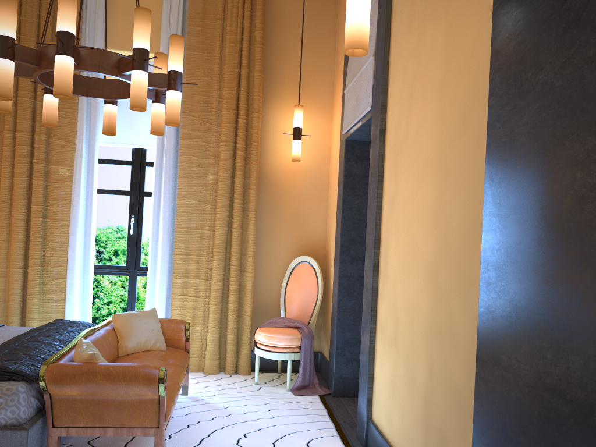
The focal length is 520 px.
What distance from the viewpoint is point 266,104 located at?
506 cm

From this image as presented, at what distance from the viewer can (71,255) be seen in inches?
184

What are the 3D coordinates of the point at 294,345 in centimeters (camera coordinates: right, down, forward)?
(-3, 94, 438)

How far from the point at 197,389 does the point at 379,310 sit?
191 centimetres

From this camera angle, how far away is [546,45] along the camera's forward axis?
3.92 ft

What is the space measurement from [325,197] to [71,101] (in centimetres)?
252

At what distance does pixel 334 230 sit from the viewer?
4.79m

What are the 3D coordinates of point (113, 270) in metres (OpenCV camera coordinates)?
(-1.83, 0.36, 5.12)

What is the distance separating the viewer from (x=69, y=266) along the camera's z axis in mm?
4675

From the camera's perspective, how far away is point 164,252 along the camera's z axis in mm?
4774

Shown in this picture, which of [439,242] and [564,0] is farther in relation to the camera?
[439,242]

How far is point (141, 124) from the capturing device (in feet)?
16.8

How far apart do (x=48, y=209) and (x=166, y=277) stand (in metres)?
1.22

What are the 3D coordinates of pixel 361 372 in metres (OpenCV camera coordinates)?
(0.42, 0.91, 3.40)

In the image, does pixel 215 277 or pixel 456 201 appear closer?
pixel 456 201

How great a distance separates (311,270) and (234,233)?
31.8 inches

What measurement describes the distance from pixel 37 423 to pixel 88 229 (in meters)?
2.49

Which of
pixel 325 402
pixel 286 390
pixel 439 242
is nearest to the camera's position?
pixel 439 242

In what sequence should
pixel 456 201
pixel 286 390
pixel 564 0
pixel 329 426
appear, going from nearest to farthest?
pixel 564 0, pixel 456 201, pixel 329 426, pixel 286 390

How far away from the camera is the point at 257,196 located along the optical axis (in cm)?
488

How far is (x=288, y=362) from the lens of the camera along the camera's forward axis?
4.37m

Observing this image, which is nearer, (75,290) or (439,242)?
(439,242)

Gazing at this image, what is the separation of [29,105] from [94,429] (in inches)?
126
